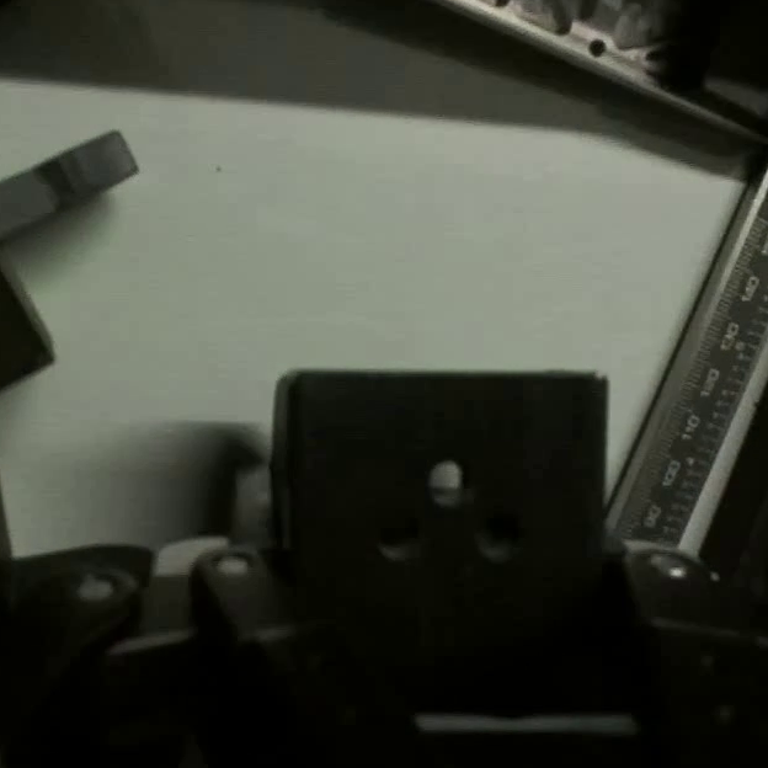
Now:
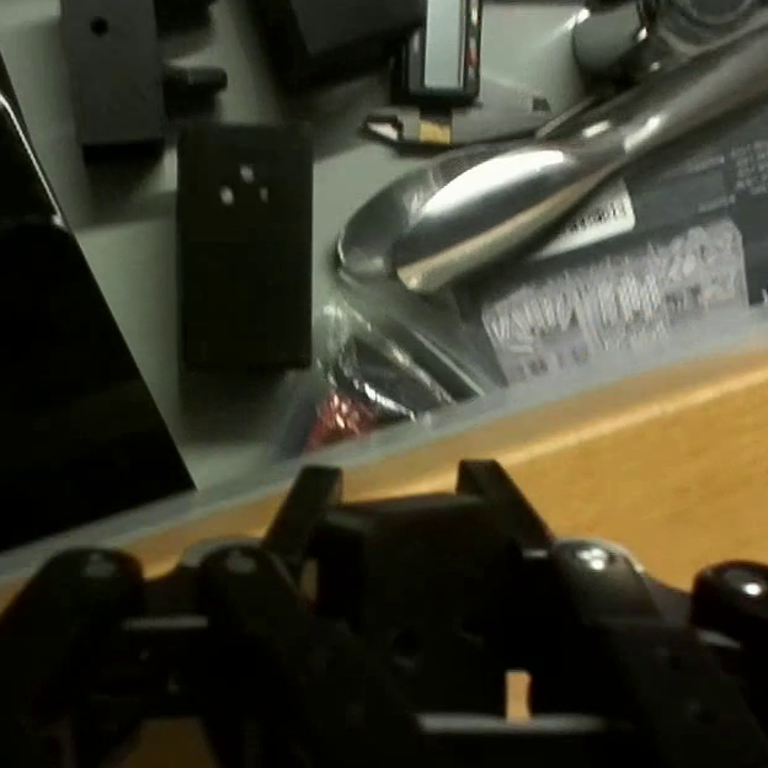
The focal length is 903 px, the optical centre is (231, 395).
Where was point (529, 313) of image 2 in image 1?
out of view
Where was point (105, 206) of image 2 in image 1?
out of view
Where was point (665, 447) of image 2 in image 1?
out of view
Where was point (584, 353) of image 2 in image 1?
out of view
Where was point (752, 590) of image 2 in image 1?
on the gripper
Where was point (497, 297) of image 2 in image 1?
out of view
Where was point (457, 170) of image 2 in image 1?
out of view
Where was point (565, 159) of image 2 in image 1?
out of view
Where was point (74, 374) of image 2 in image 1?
out of view
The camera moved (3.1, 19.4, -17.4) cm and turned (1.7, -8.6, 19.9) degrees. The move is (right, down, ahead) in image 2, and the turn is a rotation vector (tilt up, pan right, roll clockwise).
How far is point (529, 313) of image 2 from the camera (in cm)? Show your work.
Match in image 1: out of view, so can't triangulate
Estimated depth ~ 33.2 cm
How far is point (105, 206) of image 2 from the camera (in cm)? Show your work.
Match in image 1: out of view, so can't triangulate
Estimated depth ~ 34.1 cm
